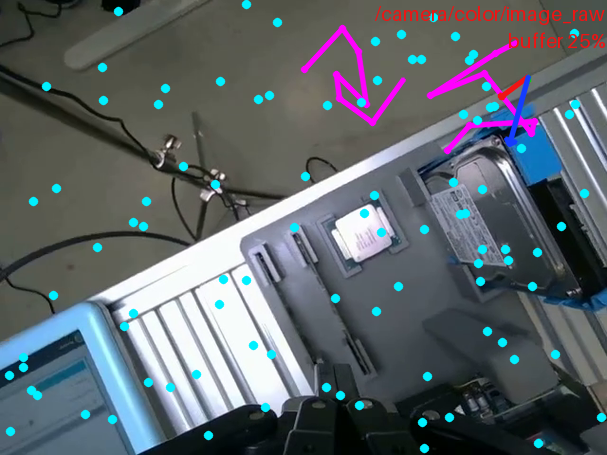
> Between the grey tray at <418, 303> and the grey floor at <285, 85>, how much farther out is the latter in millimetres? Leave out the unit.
903
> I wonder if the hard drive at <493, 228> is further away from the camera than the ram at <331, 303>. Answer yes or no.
No.
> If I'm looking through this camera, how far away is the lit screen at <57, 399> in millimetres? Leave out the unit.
316
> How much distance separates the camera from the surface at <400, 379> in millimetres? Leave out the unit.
336
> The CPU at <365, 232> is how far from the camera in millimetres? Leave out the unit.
329
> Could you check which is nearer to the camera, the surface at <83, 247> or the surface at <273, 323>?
surface at <273, 323>
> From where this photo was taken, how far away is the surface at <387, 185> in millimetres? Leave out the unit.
343
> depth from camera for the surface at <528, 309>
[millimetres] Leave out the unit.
345
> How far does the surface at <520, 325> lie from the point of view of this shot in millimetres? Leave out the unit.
337
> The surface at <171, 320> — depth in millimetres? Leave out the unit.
352
